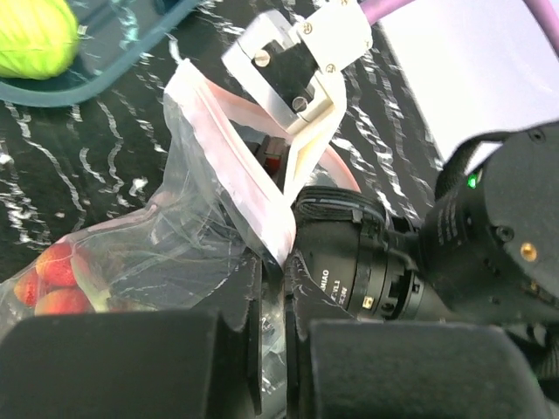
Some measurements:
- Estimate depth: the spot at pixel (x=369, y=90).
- It's roughly 21.0 in from the lens.
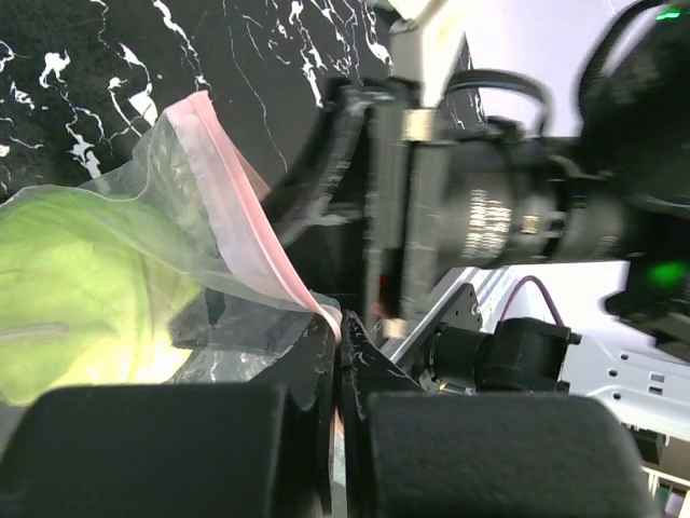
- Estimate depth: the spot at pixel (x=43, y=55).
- It's roughly 8.8 in from the lens.
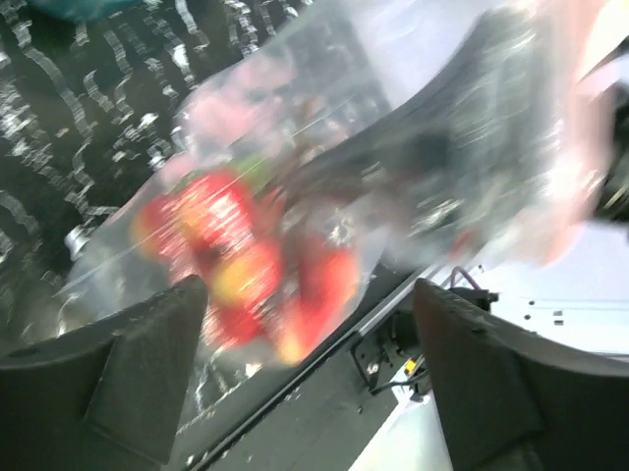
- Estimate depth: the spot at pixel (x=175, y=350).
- It's roughly 4.6 in from the lens.
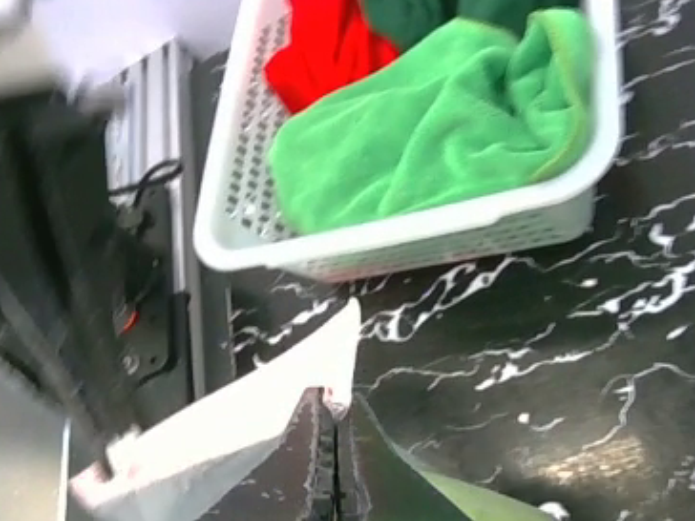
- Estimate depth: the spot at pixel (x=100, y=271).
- It's roughly 10.3 in from the lens.
